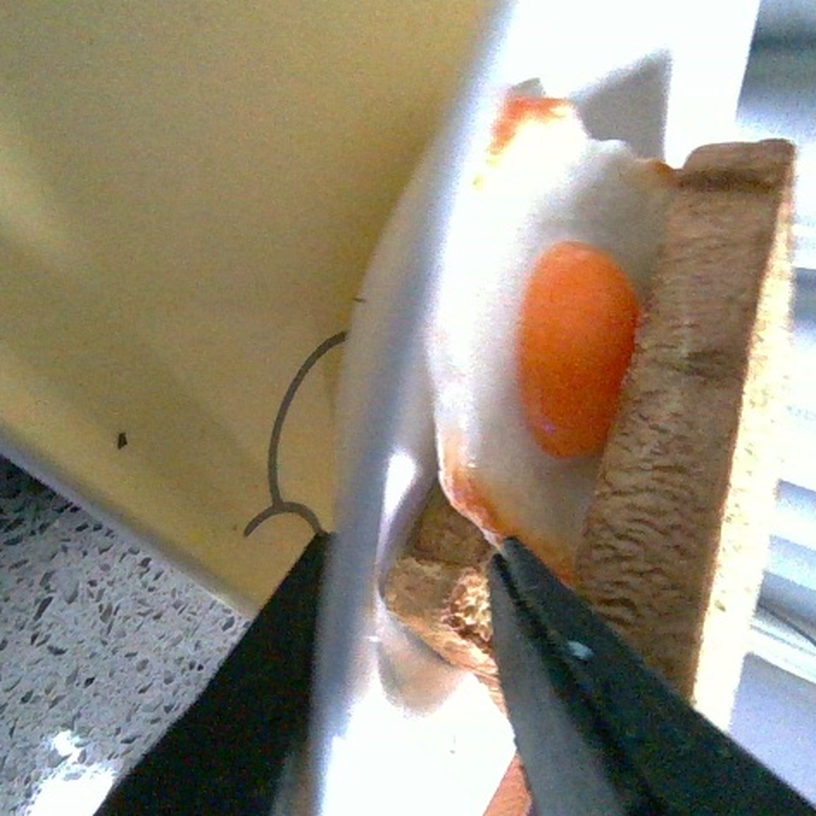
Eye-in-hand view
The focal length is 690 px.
Q1. Report fingertip-to-fried egg range. Report lengths in centimetres.
A1. 5.9 centimetres

